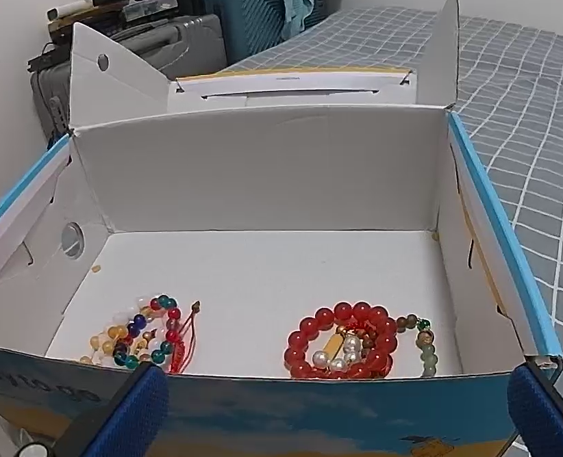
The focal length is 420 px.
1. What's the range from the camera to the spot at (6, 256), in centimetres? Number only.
27.0
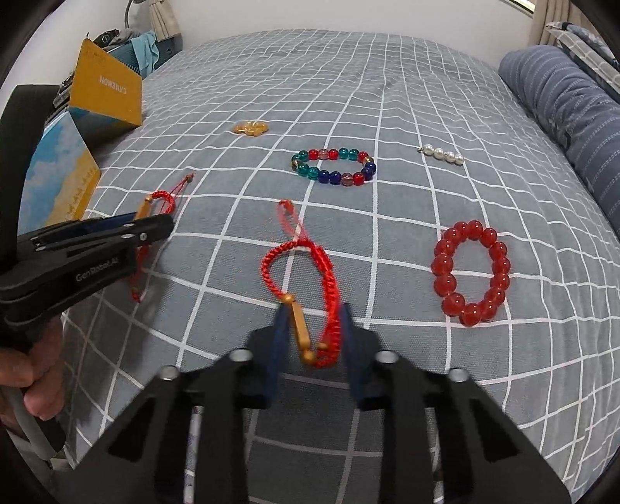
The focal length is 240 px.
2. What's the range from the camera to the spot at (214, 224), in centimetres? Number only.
15.7
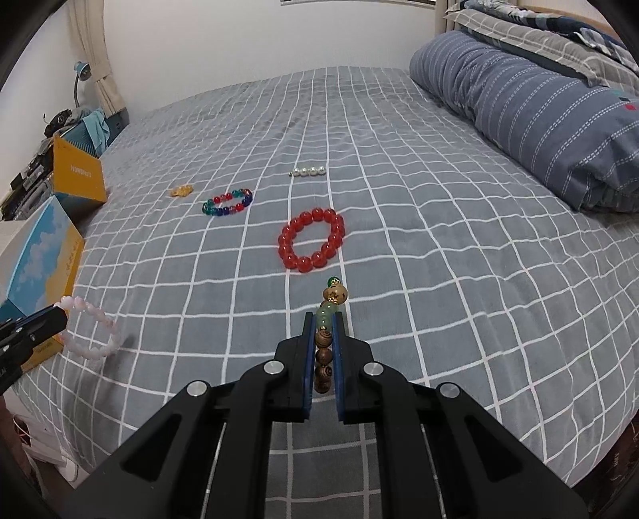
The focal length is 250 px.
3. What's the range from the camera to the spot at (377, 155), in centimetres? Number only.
36.7
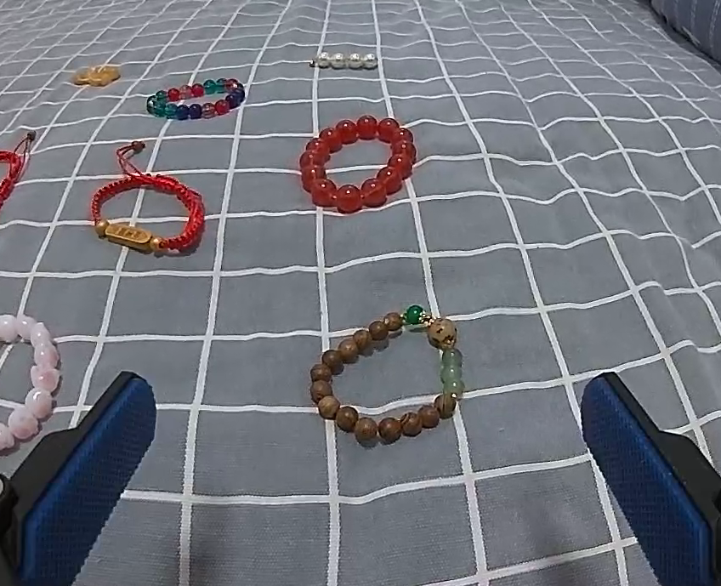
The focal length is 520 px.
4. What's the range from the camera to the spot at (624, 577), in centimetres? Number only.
14.2
